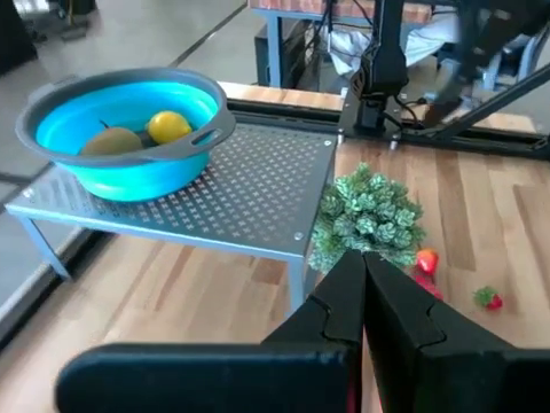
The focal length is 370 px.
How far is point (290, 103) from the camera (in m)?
0.850
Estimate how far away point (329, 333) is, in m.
0.062
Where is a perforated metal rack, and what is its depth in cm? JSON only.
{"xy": [244, 211], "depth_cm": 39.2}
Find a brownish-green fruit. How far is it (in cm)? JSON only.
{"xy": [116, 141], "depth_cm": 39.3}
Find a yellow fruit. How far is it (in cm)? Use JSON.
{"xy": [167, 126], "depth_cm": 44.0}
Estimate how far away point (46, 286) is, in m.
0.455
